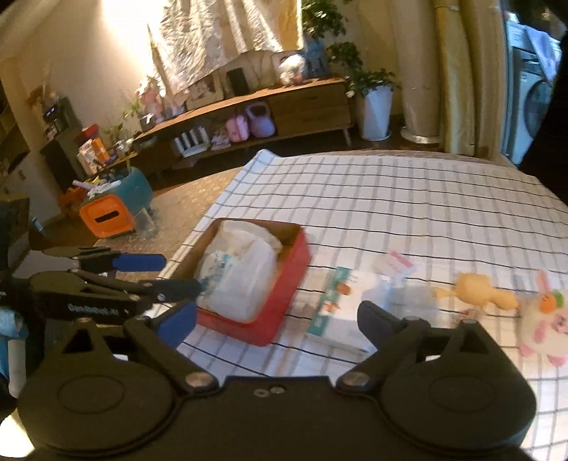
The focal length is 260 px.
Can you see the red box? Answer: Yes.
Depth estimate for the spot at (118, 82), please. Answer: It's roughly 65.0 inches from the lens.
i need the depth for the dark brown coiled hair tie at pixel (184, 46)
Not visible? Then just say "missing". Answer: missing
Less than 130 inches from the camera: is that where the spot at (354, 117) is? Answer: Yes.
